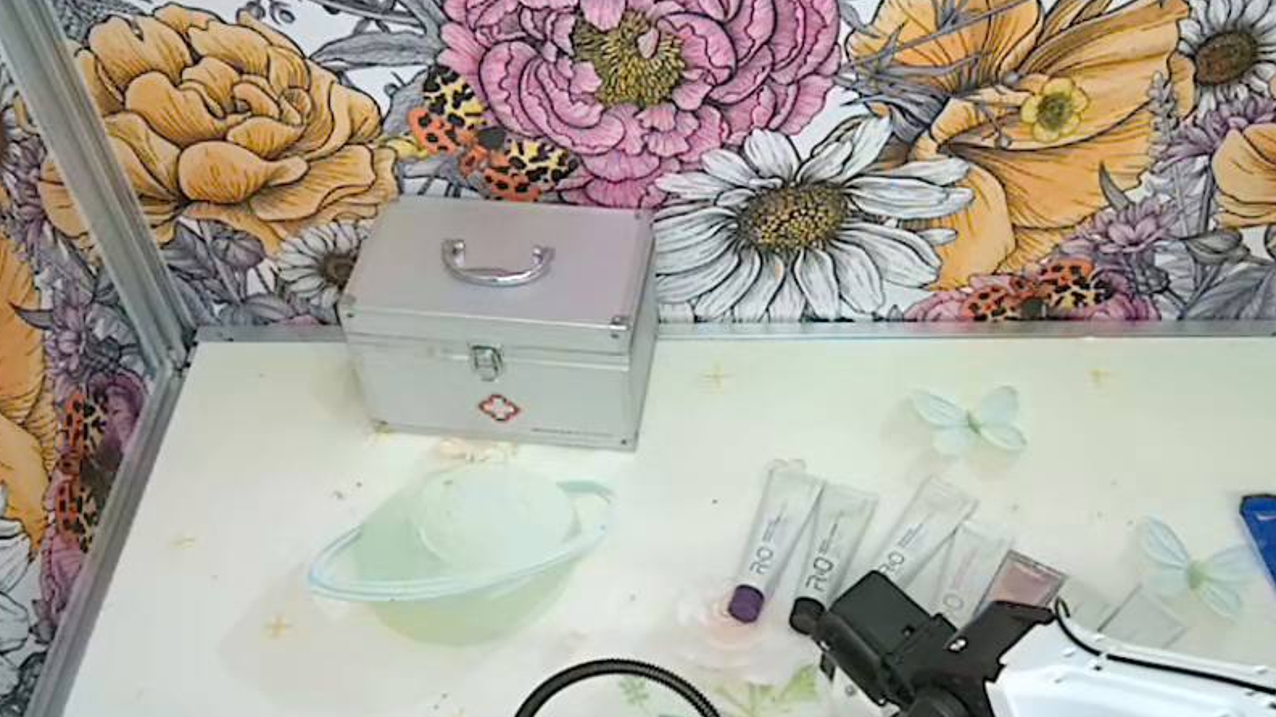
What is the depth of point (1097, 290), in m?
1.25
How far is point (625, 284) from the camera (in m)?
1.06
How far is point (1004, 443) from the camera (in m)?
1.16
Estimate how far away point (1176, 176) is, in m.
1.14
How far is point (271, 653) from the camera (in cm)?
100.9
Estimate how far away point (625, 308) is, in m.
1.04
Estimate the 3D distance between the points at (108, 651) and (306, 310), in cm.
40.6
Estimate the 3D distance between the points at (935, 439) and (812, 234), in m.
0.23
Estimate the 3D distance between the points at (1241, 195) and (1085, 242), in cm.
14.6
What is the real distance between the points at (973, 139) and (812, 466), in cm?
32.9
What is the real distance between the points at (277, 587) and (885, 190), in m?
0.65
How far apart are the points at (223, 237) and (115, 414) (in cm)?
20.0
